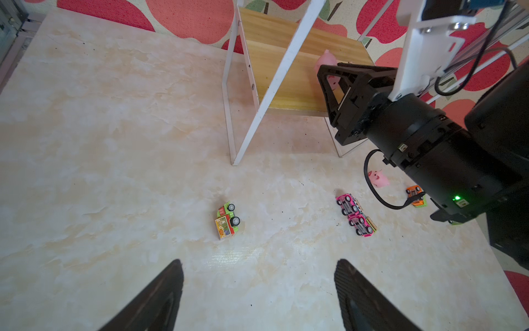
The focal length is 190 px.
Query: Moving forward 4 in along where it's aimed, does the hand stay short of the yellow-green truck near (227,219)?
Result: yep
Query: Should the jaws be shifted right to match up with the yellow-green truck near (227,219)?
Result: nope
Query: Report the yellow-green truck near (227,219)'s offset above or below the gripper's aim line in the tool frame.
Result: 4.8 in down
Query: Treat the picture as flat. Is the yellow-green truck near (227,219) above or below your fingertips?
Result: above
